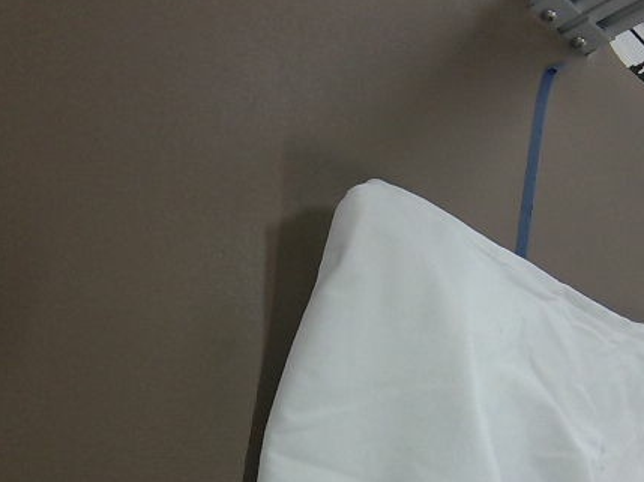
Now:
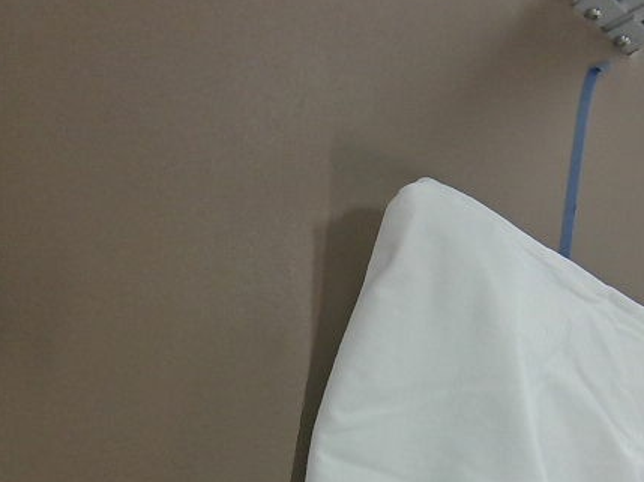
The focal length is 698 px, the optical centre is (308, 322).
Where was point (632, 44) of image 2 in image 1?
[588, 45]
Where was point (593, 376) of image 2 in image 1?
[549, 373]
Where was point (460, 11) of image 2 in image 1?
[414, 13]
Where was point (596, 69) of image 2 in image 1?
[553, 70]
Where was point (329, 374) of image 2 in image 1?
[281, 375]
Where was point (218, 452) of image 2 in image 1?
[167, 453]
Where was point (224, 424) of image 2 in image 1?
[173, 425]
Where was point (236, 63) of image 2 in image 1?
[185, 67]
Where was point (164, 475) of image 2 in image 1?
[112, 477]
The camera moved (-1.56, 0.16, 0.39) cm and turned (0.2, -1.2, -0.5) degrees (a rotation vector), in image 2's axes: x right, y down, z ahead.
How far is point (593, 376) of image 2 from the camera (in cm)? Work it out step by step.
Match in image 1: (549, 373)
Lens distortion: small
Without the rotation = (549, 373) rotated by (-0.2, 1.2, 0.5) degrees = (565, 378)
Disparity in x = 565 - 593 = -28 px
Pixels from centre = 565 - 308 = 257 px
Depth = (focal length * move right - pixels from centre * move ahead) / disparity = (698 * (-1.56) - 257 * 0.39) / (-28) = (-1088.88 - 100.23) / (-28) = -1189.11 / (-28) = 42.5 cm
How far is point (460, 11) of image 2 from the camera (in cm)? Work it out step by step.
Match in image 1: (414, 13)
Lens distortion: small
Without the rotation = (414, 13) rotated by (-0.2, 1.2, 0.5) degrees = (432, 16)
Disparity in x = 432 - 460 = -28 px
Pixels from centre = 432 - 308 = 124 px
Depth = (focal length * move right - pixels from centre * move ahead) / disparity = (698 * (-1.56) - 124 * 0.39) / (-28) = (-1088.88 - 48.36) / (-28) = -1137.24 / (-28) = 40.6 cm
